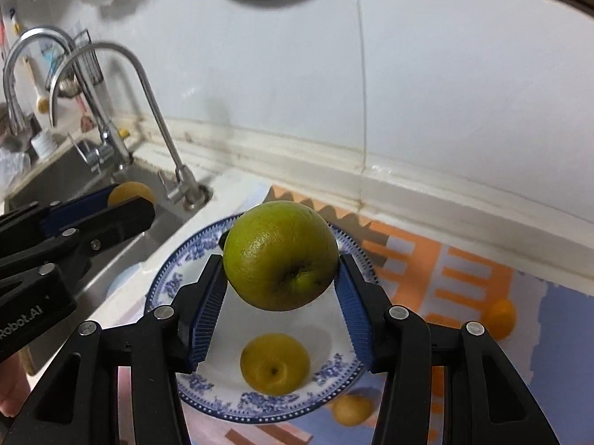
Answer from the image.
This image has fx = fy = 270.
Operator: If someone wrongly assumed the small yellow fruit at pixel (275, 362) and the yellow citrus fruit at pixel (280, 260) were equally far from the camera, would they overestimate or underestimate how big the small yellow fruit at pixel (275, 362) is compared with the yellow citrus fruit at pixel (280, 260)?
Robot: Underestimate
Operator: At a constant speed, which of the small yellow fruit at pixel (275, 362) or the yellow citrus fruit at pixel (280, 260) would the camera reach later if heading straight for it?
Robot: The small yellow fruit
